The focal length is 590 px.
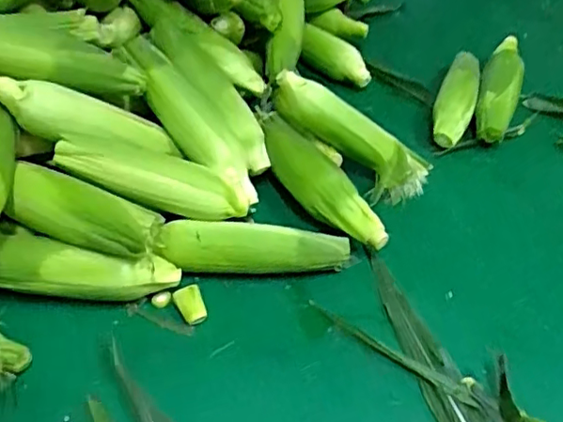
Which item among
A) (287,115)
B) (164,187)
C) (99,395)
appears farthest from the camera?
(287,115)

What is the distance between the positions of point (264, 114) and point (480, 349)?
381mm

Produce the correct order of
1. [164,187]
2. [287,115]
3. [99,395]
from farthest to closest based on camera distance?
1. [287,115]
2. [164,187]
3. [99,395]

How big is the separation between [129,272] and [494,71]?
62.8 centimetres

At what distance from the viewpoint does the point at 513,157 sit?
82.4 cm

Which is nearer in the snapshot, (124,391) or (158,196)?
(124,391)

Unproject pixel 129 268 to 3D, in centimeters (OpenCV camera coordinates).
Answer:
(-14.5, 5.5, 56.8)

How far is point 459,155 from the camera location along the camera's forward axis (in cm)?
81.1

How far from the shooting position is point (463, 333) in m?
0.610

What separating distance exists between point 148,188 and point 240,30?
1.071ft

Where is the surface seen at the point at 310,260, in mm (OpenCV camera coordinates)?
(31, 53, 629)

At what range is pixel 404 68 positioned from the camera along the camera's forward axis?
1084 mm

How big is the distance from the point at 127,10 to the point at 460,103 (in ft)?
1.512

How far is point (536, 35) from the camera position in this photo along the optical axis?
1.078m

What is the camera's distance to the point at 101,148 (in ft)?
1.988

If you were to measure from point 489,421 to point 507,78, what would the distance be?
0.527m

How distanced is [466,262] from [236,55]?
389mm

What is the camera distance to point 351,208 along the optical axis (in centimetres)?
64.1

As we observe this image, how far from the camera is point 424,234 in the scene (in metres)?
0.719

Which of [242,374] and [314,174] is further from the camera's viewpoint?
[314,174]

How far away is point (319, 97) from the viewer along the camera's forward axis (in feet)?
2.386

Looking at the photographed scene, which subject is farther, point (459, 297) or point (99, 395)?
point (459, 297)

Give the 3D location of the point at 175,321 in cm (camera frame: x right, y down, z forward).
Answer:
(-10.5, 11.0, 59.1)
